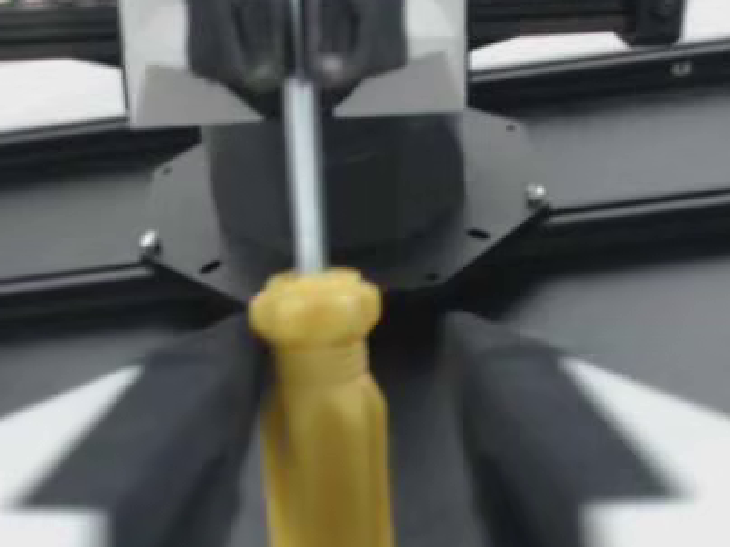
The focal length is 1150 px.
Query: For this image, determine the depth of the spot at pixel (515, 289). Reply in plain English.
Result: The distance from the camera to the spot at pixel (515, 289) is 55 centimetres.
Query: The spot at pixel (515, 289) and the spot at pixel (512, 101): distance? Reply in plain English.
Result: Measured point to point, the spot at pixel (515, 289) and the spot at pixel (512, 101) are 21 centimetres apart.
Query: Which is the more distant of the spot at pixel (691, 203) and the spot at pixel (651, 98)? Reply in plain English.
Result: For the spot at pixel (691, 203) versus the spot at pixel (651, 98), the deeper object is the spot at pixel (651, 98).
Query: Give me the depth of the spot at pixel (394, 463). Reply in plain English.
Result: Looking through the camera, the spot at pixel (394, 463) is about 46 centimetres away.
